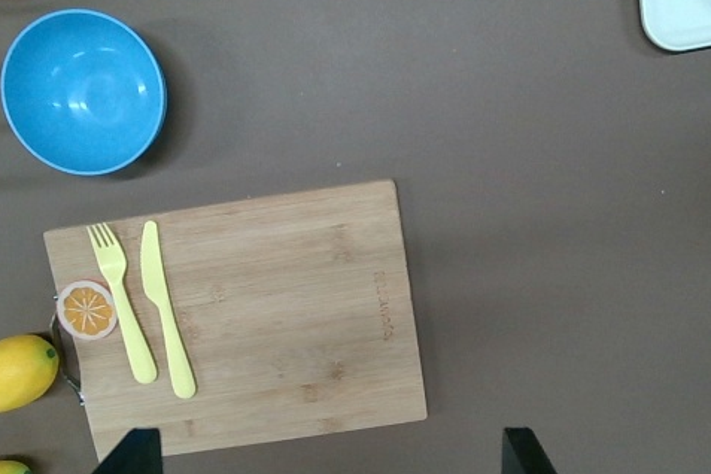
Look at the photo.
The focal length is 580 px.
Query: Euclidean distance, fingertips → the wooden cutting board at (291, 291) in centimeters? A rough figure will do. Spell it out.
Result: thirty-eight centimetres
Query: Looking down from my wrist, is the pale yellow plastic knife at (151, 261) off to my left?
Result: yep
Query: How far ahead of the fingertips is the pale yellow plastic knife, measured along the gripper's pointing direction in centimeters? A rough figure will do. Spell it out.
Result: thirty-seven centimetres
